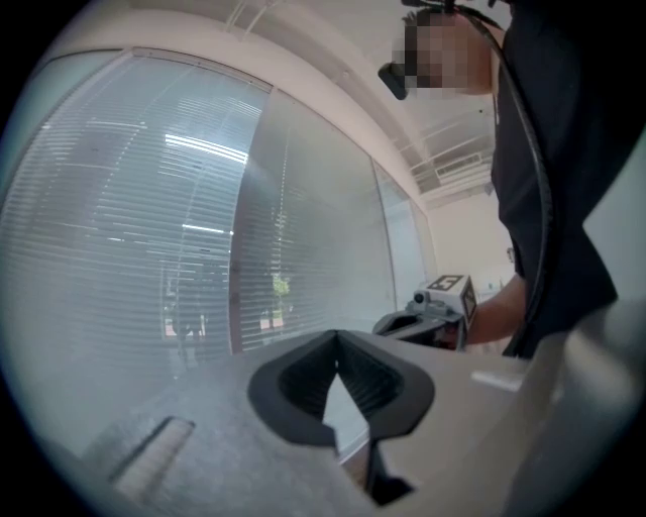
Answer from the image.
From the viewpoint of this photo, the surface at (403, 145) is 214.7 centimetres away.
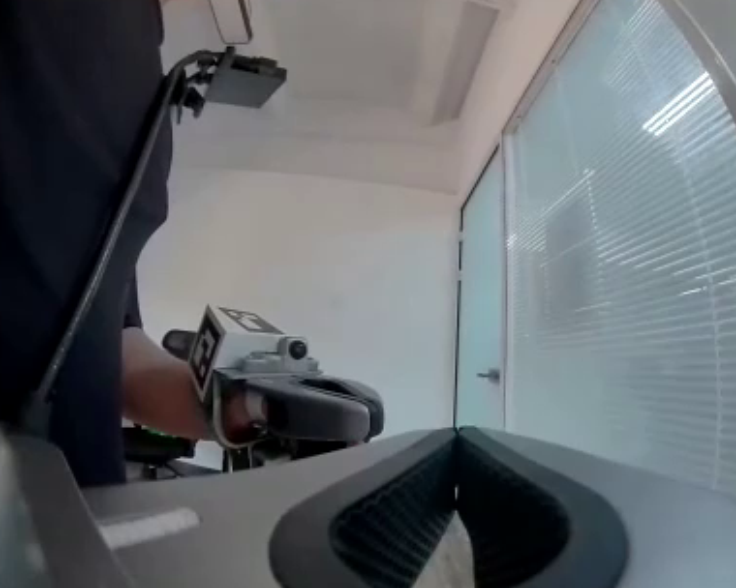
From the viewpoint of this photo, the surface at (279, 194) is 236.7 centimetres away.
